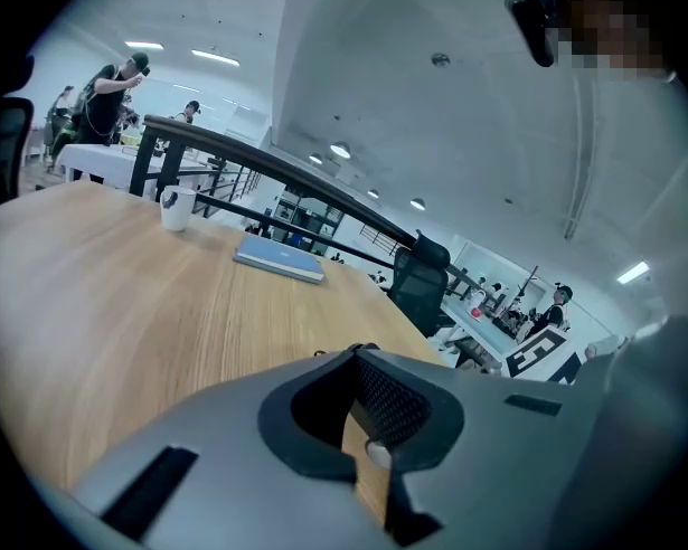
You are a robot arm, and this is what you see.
### What's the distance from my viewpoint to the spot at (357, 227)? Use m.
7.342

### Tell me which of the spot at (309, 331) and the spot at (215, 134) sits nearer to the lens.
spot at (309, 331)

### Estimate the distance between the camera and the spot at (430, 333). Use m.
1.015

